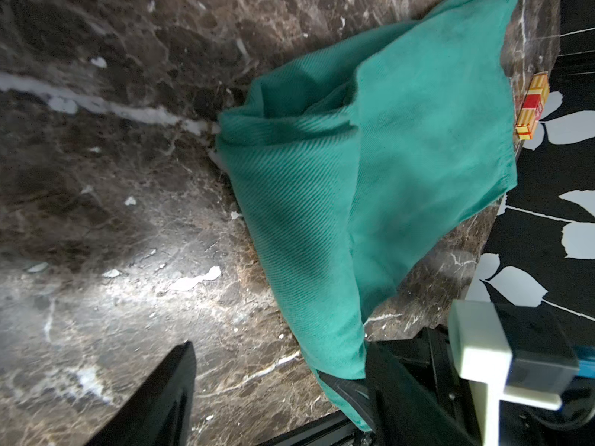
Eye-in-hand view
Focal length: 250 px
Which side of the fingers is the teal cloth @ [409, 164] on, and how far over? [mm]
107 millimeters right.
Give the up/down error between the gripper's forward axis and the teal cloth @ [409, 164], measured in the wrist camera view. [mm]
29 millimeters up.
